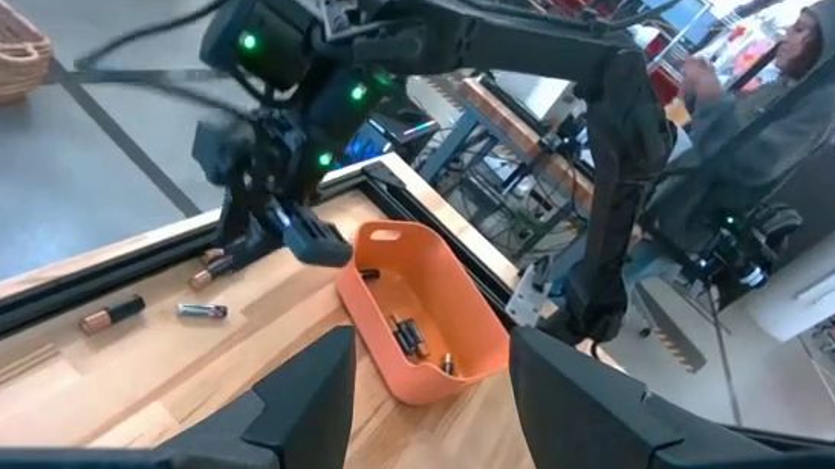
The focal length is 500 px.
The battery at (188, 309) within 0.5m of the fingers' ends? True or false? true
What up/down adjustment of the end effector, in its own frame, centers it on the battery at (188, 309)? down by 0.128m
